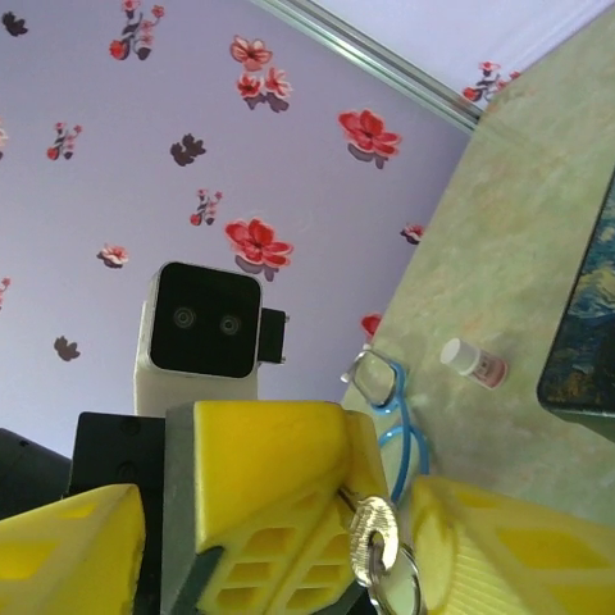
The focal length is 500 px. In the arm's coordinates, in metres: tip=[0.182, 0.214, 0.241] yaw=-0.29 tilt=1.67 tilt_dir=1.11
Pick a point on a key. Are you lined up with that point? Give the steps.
Key: at (372, 537)
Where the gripper would land if lowered straight down: (290, 511)
Gap right in the image ≈ 0.004 m
Gap up in the image ≈ -0.003 m
Image right, in the arm's axes = (cos(yaw), sin(yaw)) = (cos(-0.29), sin(-0.29)) = (0.958, -0.286)
Image up, in the arm's axes = (-sin(yaw), cos(yaw)) = (0.286, 0.958)
Move = gap right * image right + gap up * image up = 0.004 * (0.958, -0.286) + (-0.003) * (0.286, 0.958) = (0.003, -0.004) m
Goal = tip + move = (0.182, 0.214) + (0.003, -0.004) = (0.185, 0.210) m
Distance to move = sqrt(0.003^2 + (-0.004)^2) = 0.005 m
Lined up (within 0.02 m)? 0.005 < 0.02, so yes
